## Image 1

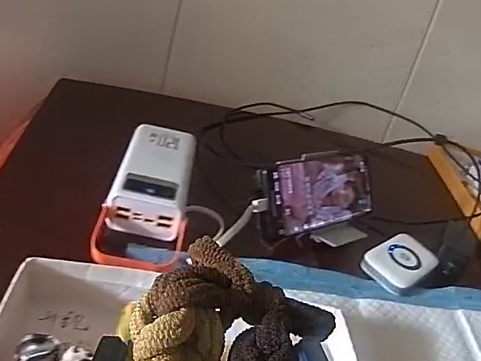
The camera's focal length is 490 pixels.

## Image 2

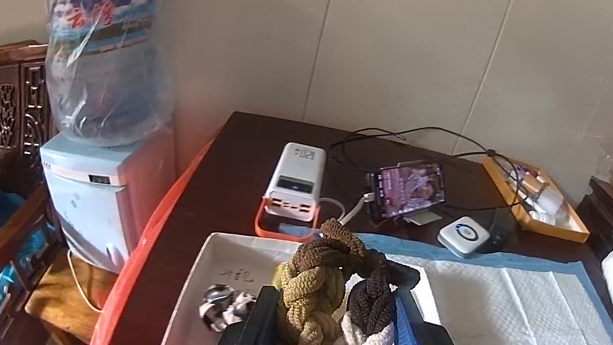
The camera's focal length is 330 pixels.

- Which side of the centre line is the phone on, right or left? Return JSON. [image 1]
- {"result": "right"}
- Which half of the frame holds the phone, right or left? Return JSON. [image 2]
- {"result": "right"}
